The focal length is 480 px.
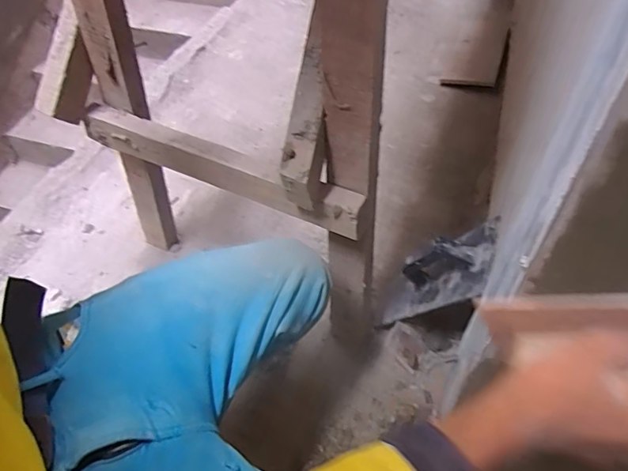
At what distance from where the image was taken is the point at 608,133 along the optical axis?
231 millimetres

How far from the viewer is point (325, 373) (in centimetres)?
77.3

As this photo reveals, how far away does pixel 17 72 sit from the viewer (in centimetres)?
201.4

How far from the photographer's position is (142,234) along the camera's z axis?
3.191 ft

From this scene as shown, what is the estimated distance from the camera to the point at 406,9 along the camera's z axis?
61.11 inches

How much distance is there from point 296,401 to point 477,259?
351 mm

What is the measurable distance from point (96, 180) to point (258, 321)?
0.695 meters

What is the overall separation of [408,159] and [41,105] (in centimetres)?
73.8

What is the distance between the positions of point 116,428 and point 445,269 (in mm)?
467

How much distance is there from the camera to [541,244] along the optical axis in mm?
293

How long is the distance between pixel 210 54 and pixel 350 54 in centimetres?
101.8

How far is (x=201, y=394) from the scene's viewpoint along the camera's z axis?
1.546 feet

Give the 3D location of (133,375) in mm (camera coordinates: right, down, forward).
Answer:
(-174, 135, 464)

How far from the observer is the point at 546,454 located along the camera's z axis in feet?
1.723

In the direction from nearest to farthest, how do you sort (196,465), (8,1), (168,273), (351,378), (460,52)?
(196,465) → (168,273) → (351,378) → (460,52) → (8,1)

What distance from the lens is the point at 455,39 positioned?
4.656 ft

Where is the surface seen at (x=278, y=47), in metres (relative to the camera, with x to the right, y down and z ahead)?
(-0.106, -0.555, 1.421)

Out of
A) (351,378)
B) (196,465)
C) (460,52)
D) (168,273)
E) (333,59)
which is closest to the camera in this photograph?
(196,465)

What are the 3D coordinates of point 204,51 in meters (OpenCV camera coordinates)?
(-0.313, -0.525, 1.379)

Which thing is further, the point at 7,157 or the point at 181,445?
the point at 7,157

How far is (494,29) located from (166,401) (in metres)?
1.426

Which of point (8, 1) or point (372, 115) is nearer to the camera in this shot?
point (372, 115)

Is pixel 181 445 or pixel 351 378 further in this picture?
pixel 351 378
